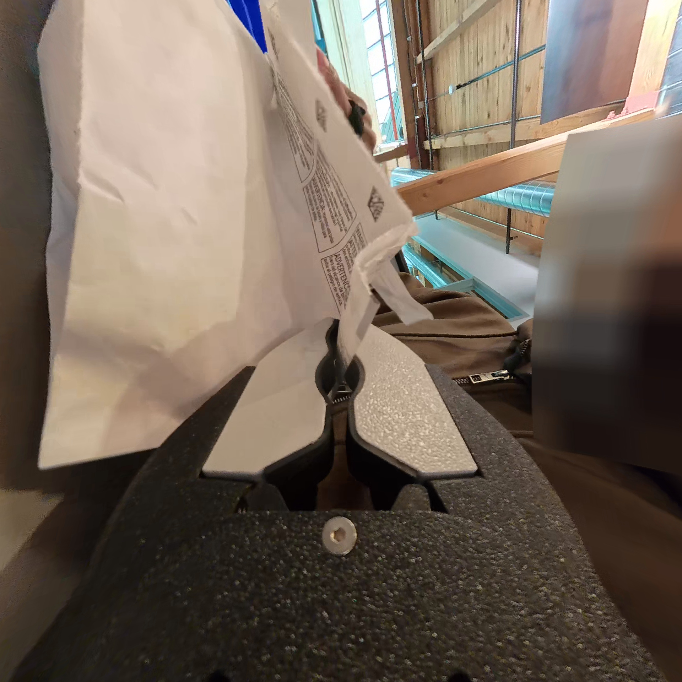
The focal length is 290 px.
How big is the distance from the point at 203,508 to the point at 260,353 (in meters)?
0.06

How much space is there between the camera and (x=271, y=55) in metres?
0.12

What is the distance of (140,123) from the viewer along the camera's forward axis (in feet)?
0.26

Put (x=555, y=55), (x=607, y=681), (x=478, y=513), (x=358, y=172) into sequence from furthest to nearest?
(x=555, y=55), (x=358, y=172), (x=478, y=513), (x=607, y=681)

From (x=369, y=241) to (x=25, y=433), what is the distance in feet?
0.33

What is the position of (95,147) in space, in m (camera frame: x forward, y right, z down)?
(0.070, -0.060, -0.047)

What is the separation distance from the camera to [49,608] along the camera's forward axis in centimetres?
6.2

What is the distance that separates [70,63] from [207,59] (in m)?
0.05

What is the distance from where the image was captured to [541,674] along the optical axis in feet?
0.12

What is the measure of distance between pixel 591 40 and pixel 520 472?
8.657ft

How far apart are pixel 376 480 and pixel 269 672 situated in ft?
0.13

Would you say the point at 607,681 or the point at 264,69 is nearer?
the point at 607,681

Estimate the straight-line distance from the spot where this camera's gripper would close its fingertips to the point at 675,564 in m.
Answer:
0.23

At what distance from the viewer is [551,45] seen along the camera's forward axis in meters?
1.59

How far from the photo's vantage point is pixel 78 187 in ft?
0.22

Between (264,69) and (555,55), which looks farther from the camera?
(555,55)

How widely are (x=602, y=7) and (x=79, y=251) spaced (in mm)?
2708

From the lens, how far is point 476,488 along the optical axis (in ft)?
0.20

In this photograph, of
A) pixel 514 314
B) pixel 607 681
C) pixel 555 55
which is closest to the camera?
pixel 607 681

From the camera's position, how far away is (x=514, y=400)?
257mm

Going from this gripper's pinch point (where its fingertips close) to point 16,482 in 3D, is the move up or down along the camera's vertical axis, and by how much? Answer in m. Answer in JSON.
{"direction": "down", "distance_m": 0.040}

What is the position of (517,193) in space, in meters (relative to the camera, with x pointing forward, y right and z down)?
(2.540, 1.569, -1.307)

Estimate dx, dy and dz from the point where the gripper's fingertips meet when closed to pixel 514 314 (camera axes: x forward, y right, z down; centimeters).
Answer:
(251.1, 161.1, -23.9)

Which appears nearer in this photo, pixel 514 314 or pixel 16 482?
pixel 16 482

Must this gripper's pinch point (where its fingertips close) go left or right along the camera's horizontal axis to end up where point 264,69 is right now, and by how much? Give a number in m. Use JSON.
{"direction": "left", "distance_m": 0.032}

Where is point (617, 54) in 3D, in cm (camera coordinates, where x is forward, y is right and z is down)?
(160.9, 155.3, -161.1)

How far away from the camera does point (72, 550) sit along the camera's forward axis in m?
0.07
